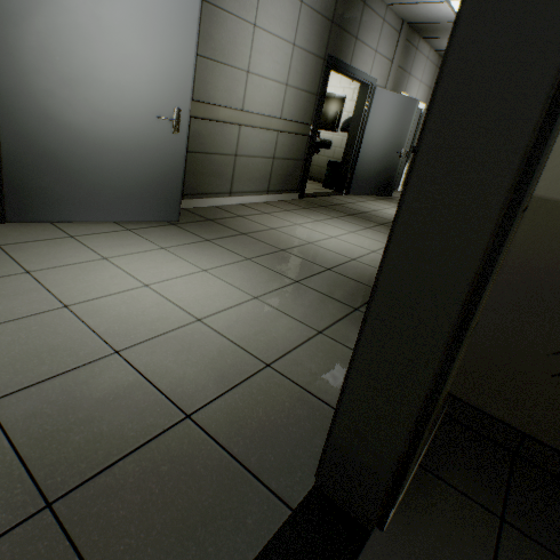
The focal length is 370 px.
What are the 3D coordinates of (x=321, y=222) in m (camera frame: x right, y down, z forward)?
(0.54, -0.77, 4.84)

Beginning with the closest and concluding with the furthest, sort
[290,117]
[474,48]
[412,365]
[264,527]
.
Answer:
1. [474,48]
2. [412,365]
3. [264,527]
4. [290,117]

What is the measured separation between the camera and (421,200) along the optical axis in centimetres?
85

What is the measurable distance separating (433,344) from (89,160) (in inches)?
116

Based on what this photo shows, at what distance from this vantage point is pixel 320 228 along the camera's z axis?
4.54 meters

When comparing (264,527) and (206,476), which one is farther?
(206,476)

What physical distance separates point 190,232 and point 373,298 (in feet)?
8.95

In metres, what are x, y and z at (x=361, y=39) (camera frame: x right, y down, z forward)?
(1.33, -3.96, 5.86)

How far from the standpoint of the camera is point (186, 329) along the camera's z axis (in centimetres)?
193

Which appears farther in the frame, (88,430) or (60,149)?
(60,149)

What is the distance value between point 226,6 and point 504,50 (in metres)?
3.92

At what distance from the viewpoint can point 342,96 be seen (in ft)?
25.7

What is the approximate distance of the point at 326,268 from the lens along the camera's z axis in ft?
10.6

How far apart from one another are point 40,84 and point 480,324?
3125 mm

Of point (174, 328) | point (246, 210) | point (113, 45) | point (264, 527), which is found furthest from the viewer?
point (246, 210)

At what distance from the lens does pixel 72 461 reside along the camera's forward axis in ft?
3.76

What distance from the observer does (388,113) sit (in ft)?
23.4

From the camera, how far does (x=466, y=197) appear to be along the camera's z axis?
796mm

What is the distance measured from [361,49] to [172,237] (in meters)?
5.02

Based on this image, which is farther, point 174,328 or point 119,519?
point 174,328

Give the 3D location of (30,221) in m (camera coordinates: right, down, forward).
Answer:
(-2.01, -0.47, 2.77)

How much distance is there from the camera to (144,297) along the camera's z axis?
2.14 meters

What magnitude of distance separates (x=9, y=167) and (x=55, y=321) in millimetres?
1584
